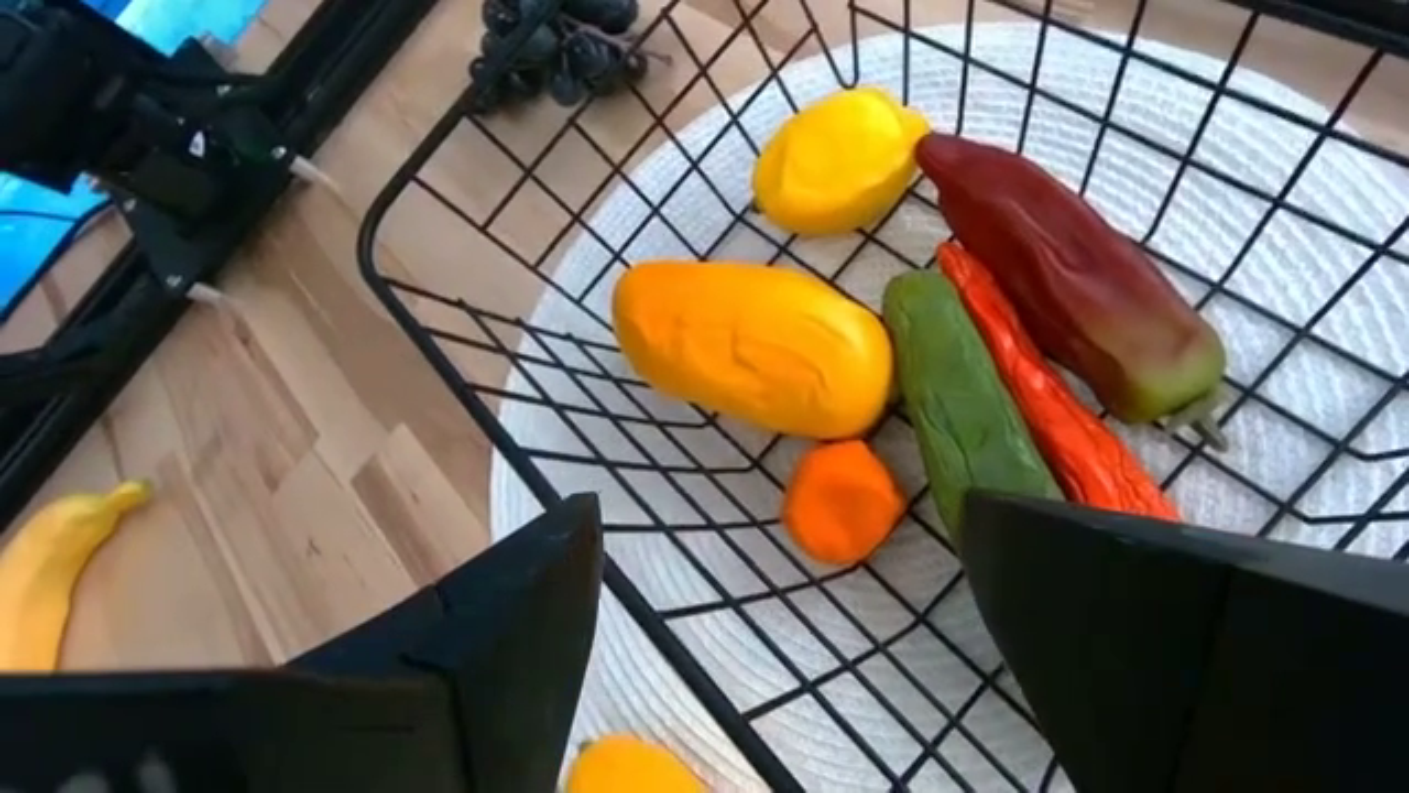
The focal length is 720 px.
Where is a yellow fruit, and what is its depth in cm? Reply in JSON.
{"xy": [837, 159], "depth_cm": 27.4}
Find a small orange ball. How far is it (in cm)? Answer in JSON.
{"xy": [848, 501], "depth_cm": 24.0}
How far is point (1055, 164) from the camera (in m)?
0.281
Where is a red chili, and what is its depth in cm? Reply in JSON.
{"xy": [1057, 419], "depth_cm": 22.7}
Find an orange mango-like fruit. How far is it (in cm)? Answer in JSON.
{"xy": [754, 346], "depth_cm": 24.5}
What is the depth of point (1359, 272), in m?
0.215
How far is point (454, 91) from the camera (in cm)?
44.6
